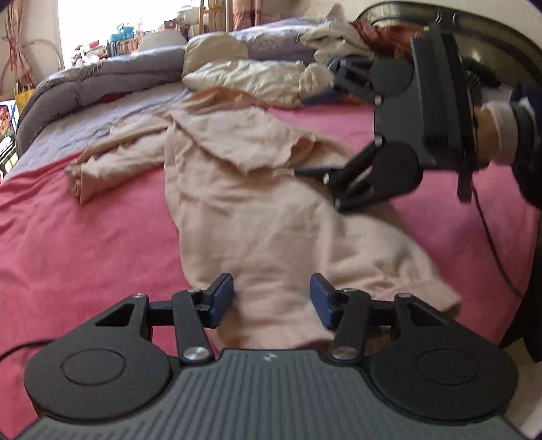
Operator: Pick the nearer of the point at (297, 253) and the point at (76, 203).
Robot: point at (297, 253)
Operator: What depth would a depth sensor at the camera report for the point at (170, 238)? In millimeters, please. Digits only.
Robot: 214
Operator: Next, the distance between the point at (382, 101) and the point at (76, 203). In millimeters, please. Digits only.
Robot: 369
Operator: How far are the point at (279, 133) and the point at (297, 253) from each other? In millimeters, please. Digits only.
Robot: 227
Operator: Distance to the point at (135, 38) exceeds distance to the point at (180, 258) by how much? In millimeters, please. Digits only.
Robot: 1770
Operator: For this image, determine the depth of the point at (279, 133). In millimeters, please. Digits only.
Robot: 353
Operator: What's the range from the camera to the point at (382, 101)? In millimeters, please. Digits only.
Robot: 197
